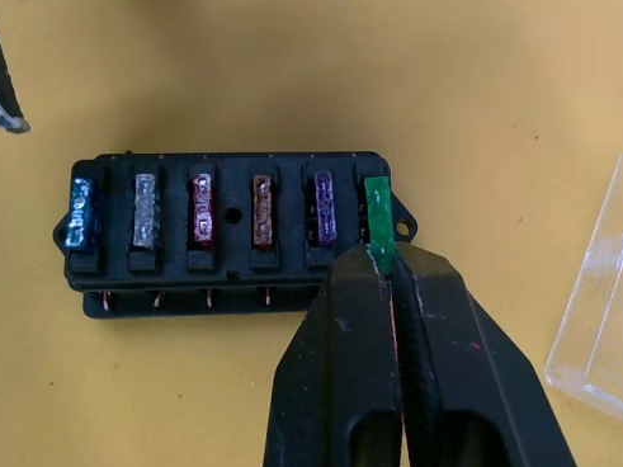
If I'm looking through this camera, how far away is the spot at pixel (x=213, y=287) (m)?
About 0.131 m
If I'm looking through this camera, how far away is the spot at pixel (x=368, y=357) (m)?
About 0.063 m
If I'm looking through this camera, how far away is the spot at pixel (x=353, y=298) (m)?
About 0.071 m
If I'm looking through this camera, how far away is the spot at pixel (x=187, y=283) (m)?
About 0.130 m
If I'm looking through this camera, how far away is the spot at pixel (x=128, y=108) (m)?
About 0.167 m
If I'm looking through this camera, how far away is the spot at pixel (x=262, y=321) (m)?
About 0.153 m
